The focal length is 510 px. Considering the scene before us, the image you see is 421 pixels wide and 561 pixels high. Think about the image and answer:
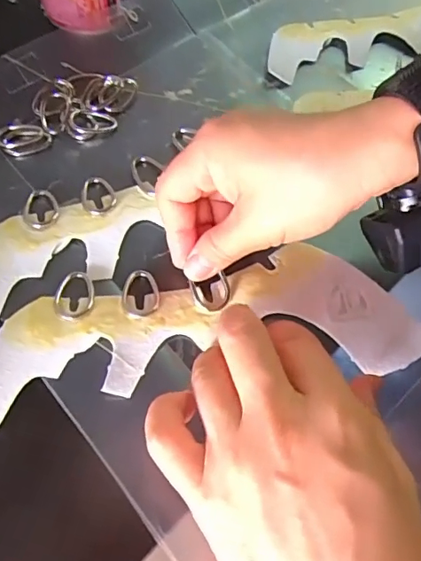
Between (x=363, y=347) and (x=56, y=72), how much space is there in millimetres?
258

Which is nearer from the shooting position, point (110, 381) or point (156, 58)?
point (110, 381)

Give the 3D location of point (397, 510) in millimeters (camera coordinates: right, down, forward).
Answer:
(60, 73, 169)

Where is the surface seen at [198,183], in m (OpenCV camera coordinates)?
(-0.006, -0.045, 0.233)

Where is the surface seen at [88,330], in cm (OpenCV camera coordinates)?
(-5.9, 2.4, 25.3)

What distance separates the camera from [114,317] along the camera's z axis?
0.258m

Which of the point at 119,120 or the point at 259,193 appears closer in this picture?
the point at 259,193

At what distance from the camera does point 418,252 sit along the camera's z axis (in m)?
0.245

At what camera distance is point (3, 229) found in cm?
27.8

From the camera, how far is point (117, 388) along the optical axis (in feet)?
0.794

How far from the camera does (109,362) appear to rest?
0.809 ft

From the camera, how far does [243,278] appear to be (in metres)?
0.273

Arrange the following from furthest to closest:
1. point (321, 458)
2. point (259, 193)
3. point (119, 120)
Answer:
point (119, 120)
point (259, 193)
point (321, 458)

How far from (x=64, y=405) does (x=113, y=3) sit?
0.906 ft

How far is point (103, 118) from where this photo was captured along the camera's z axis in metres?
0.323

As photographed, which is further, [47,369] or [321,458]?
[47,369]

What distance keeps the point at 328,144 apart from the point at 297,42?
0.634 feet

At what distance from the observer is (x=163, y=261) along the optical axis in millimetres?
281

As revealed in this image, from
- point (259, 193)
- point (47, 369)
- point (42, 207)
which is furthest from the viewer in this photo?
point (42, 207)

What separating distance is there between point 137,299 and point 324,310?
9.6cm

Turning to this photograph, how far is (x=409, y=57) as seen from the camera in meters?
0.366

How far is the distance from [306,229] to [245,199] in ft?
0.098

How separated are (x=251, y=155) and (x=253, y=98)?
0.481 ft
